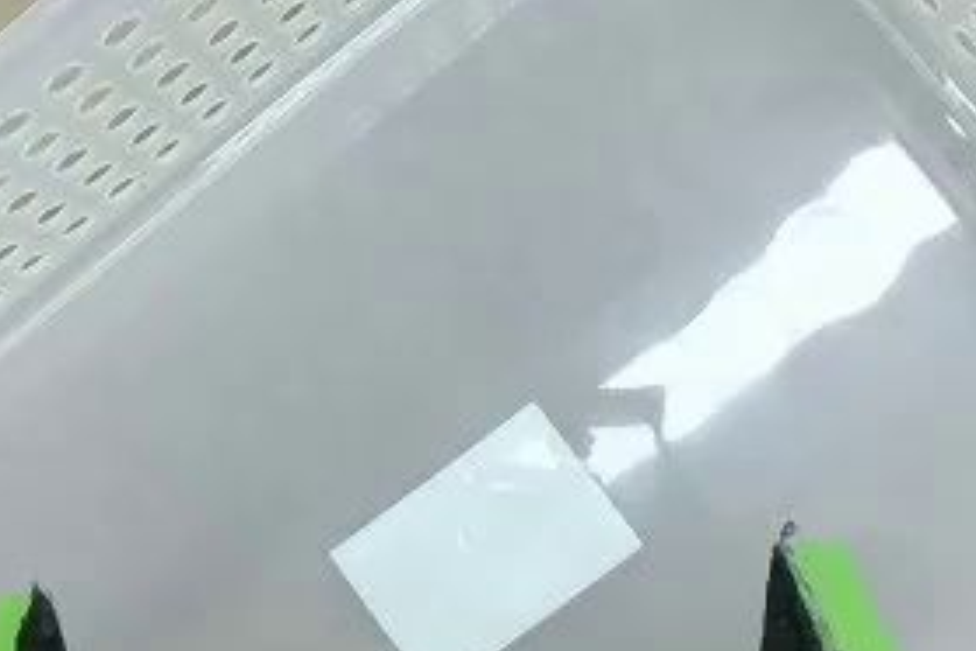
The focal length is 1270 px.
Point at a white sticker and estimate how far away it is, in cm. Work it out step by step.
Pixel: (481, 558)
Edges: (382, 626), (590, 472)
Span in pixels = √((590 - 382)² + (626 - 472)²) = 259 px
True span ≈ 5.1 cm
Distance from the camera = focal length · true span / span in pixels = 1270 · 5.1 / 259 = 25.0 cm
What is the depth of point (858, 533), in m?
0.229
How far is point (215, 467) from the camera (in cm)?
25.1
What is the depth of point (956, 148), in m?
0.237
